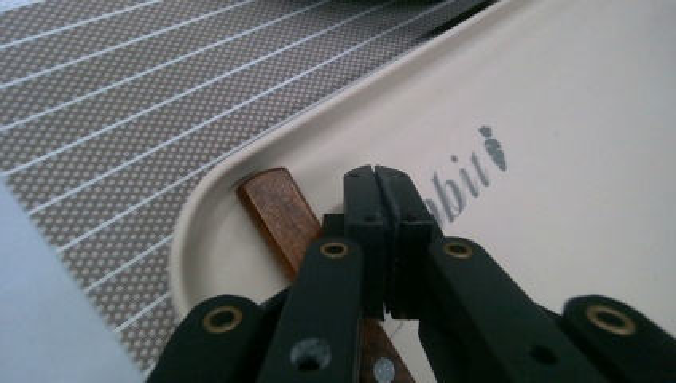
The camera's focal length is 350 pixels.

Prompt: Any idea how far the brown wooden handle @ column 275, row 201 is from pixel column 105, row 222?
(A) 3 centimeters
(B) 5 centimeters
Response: B

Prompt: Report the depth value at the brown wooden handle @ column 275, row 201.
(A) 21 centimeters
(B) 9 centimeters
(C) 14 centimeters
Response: B

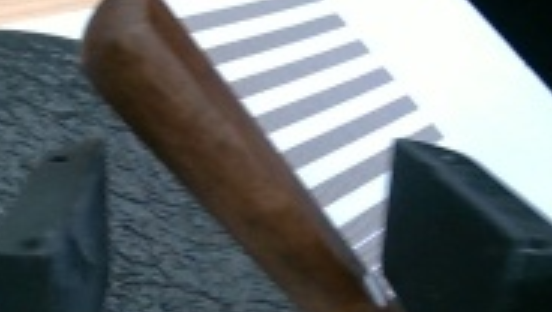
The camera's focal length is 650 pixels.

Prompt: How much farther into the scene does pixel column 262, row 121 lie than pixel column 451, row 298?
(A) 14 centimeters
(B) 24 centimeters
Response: B

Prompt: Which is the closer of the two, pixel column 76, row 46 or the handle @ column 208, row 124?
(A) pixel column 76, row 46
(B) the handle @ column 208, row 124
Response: B

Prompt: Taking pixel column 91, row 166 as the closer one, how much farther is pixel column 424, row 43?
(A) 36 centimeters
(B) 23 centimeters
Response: A

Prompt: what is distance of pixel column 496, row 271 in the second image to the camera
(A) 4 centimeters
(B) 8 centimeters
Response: B

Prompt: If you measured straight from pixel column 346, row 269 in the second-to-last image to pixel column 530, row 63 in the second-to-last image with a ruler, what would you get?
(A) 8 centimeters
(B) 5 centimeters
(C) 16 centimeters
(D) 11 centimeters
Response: C

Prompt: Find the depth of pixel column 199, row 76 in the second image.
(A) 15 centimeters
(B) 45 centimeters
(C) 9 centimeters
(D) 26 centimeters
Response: C

